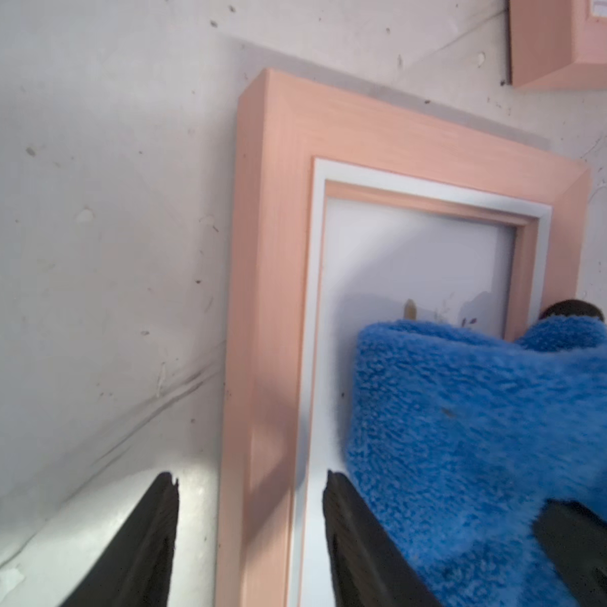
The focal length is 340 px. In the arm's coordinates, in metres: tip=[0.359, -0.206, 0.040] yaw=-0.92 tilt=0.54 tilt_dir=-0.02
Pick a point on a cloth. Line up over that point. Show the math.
Cloth: pixel (515, 446)
Going straight down, the gripper lands at: (251, 478)
Gap right in the image ≈ 0.068 m
Gap up in the image ≈ 0.011 m
Image right, in the arm's axes = (cos(yaw), sin(yaw)) = (cos(-0.92), sin(-0.92)) = (0.606, -0.796)
Image up, in the arm's axes = (-sin(yaw), cos(yaw)) = (0.796, 0.606)
Move = gap right × image right + gap up × image up = 0.068 × (0.606, -0.796) + 0.011 × (0.796, 0.606) = (0.050, -0.047) m
Goal = tip + move = (0.359, -0.206) + (0.050, -0.047) = (0.409, -0.253) m
Length of the move = √(0.050² + (-0.047)²) = 0.069 m
Lined up already (within 0.02 m)? 0.069 ≥ 0.02, so no
